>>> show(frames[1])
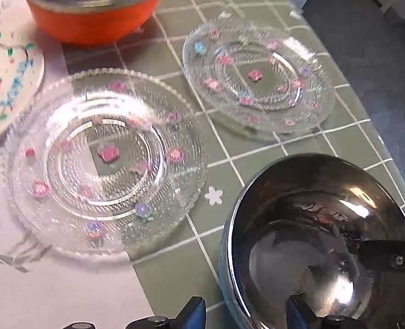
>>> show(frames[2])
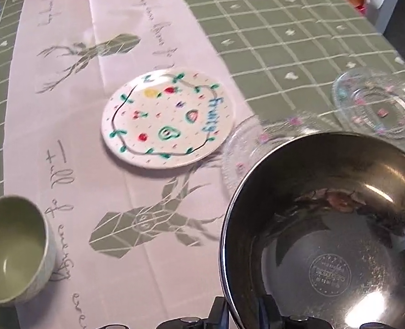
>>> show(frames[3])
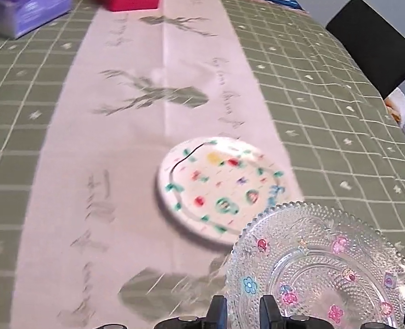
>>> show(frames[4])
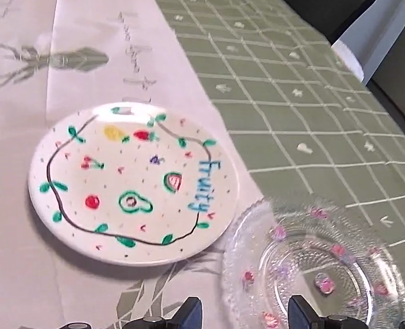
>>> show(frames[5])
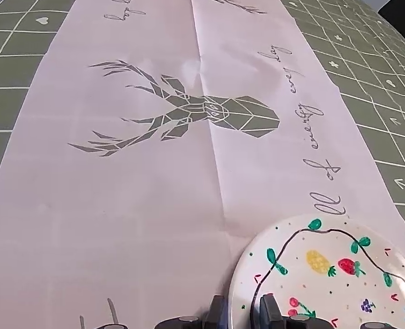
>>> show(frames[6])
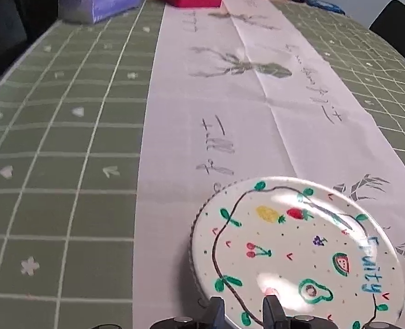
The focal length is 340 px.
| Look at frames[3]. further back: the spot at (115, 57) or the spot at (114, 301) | spot at (115, 57) |
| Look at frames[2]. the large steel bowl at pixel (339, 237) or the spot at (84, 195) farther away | spot at (84, 195) |
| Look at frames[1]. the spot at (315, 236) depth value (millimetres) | 183 |
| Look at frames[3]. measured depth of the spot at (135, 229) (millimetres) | 310 |
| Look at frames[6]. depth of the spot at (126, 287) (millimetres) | 208 |
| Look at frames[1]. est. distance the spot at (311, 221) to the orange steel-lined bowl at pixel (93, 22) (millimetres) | 213 |
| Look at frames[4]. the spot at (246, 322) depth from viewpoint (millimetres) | 185 |
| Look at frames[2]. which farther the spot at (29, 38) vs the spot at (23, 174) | spot at (29, 38) |
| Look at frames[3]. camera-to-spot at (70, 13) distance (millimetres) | 625 |
